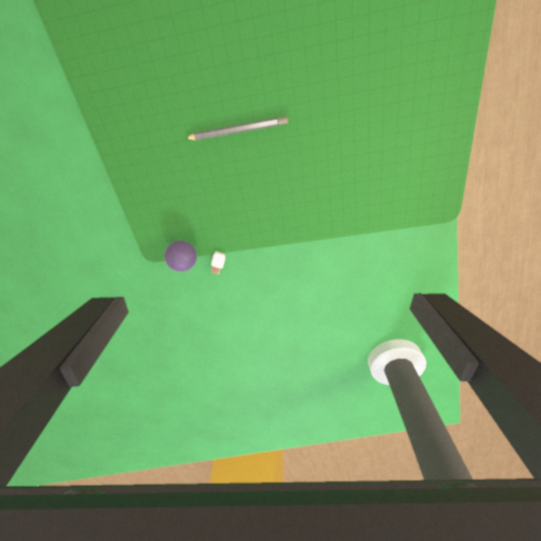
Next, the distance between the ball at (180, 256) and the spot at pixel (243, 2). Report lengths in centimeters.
Measured point to point, the ball at (180, 256) and the spot at pixel (243, 2) are 27.2 centimeters apart.
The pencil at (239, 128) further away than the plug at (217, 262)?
No
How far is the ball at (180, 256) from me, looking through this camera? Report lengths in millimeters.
The z-distance from the camera to the ball at (180, 256) is 365 millimeters.
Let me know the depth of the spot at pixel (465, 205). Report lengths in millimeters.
The camera is separated from the spot at pixel (465, 205) by 1287 millimeters.
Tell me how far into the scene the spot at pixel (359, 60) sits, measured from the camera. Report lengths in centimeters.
The spot at pixel (359, 60) appears at a camera distance of 29.1 centimeters.
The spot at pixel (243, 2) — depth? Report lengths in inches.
Along the camera's viewing axis, the spot at pixel (243, 2) is 10.7 inches out.
